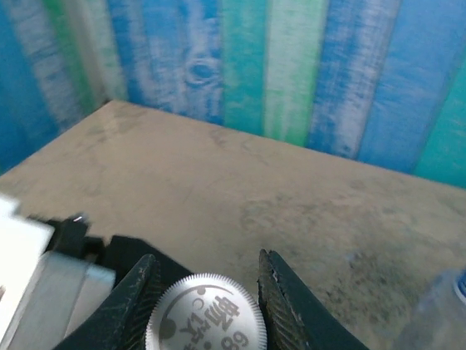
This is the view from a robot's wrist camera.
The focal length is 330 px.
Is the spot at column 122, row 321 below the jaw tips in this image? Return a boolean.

true

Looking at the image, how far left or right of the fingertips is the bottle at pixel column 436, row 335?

right 17.9 centimeters

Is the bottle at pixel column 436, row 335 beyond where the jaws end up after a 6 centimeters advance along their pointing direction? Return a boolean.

true

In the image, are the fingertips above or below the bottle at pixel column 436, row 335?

above

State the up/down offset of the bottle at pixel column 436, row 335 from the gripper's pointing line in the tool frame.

down 16.6 centimeters

